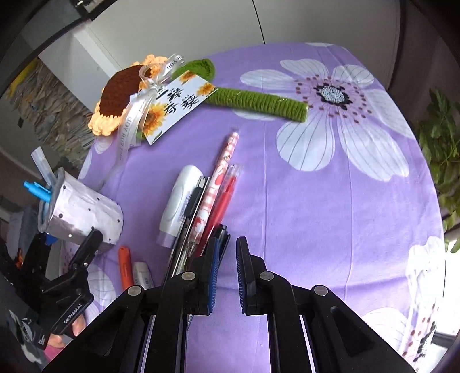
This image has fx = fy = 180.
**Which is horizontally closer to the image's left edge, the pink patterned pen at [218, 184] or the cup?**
the cup

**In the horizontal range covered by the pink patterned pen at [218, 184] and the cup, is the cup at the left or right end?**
left

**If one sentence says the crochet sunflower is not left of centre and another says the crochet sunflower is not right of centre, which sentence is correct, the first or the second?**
the second

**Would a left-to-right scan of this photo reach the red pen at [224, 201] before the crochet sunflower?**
no

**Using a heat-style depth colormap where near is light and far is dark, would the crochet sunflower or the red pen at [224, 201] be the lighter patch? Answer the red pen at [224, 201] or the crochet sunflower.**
the red pen

